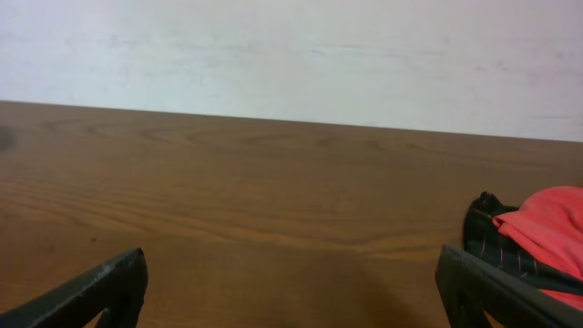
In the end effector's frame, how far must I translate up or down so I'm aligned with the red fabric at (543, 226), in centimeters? Down by 12.6 centimeters
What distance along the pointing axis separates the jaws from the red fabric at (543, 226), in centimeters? Approx. 19.5 centimeters
